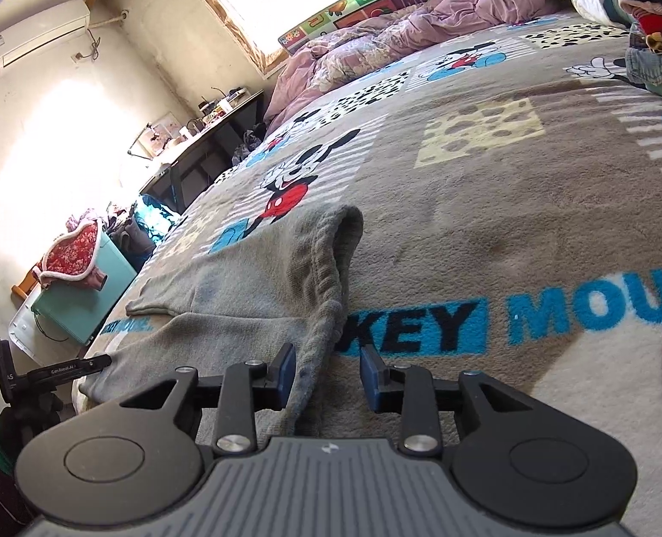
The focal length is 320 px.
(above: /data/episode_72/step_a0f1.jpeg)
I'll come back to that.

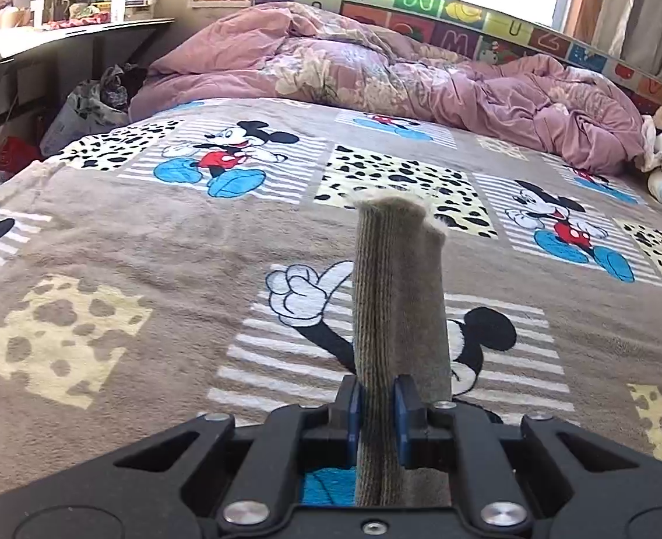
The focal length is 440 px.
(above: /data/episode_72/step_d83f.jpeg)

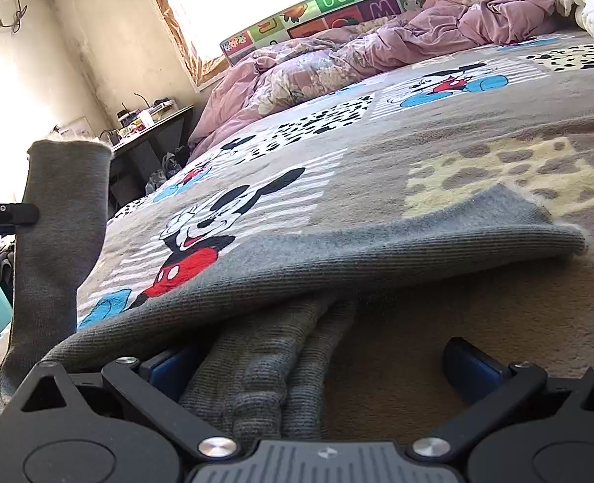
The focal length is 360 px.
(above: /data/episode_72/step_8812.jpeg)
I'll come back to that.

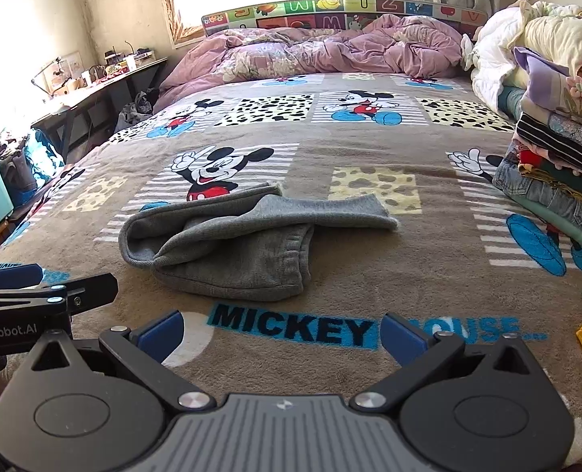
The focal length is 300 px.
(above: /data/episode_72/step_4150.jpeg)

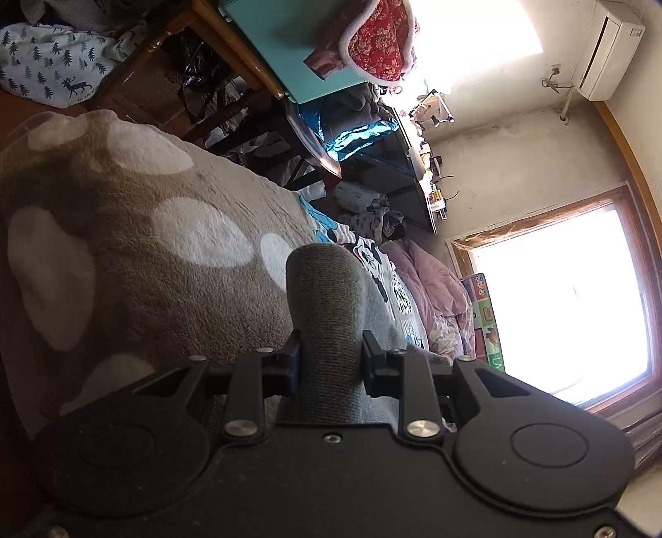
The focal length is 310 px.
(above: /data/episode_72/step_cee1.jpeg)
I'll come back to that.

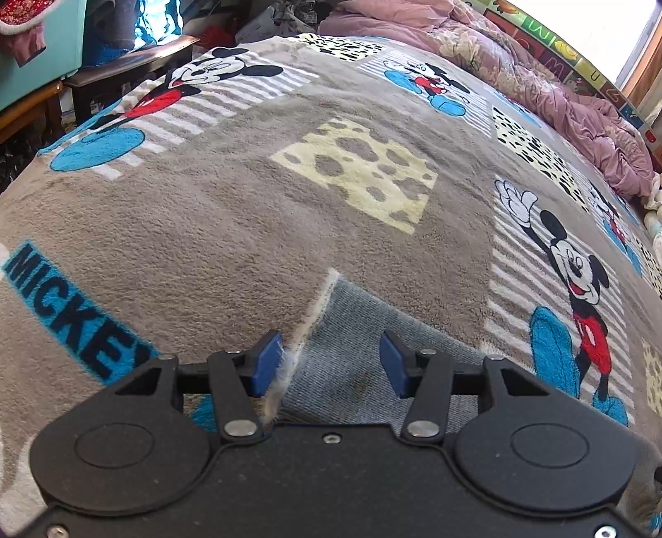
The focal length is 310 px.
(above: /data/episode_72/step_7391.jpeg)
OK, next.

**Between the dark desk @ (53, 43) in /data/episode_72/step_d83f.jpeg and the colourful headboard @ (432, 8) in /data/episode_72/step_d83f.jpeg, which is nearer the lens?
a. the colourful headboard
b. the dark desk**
b

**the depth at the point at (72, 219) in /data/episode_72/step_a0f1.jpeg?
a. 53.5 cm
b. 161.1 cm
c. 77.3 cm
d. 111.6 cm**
d

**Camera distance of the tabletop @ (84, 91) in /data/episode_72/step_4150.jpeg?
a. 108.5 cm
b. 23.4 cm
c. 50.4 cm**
a

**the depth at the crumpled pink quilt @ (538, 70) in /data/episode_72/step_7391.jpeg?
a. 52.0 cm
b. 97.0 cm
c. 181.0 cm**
b

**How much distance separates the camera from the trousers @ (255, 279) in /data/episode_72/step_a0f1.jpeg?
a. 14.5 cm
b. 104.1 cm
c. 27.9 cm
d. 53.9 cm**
c

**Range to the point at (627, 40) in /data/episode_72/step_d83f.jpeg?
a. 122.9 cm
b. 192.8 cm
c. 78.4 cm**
a

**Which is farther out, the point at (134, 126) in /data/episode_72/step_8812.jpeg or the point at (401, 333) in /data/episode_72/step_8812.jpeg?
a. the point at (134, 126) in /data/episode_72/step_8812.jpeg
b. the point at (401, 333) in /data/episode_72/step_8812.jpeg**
a

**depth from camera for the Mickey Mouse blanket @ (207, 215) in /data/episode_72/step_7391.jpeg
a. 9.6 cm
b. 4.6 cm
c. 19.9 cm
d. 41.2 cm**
c

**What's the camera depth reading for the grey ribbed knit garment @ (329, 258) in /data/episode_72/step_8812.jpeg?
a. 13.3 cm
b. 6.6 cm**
a

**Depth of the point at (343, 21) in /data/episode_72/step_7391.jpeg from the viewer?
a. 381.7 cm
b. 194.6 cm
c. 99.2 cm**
c

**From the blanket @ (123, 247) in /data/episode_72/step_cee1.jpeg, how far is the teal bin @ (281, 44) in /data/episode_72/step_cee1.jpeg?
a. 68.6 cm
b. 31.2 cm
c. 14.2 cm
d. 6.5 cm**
a

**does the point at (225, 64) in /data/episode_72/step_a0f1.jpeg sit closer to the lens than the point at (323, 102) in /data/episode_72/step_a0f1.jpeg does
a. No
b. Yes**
a

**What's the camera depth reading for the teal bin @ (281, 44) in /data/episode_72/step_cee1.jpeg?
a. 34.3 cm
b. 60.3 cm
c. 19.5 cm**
b

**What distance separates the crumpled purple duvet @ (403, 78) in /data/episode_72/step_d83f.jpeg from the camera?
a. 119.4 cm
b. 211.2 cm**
a

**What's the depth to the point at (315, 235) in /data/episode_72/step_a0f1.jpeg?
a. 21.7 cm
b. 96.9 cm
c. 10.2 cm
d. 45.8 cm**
a

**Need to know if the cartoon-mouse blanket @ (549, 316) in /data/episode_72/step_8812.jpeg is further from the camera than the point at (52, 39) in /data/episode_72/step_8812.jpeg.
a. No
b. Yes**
a

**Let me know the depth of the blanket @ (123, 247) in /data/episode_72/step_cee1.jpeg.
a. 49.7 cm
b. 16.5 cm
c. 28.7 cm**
b

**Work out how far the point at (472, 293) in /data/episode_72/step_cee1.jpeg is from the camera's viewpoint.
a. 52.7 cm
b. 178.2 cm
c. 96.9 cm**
b

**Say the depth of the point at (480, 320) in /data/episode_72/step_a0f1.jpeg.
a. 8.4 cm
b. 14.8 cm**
b

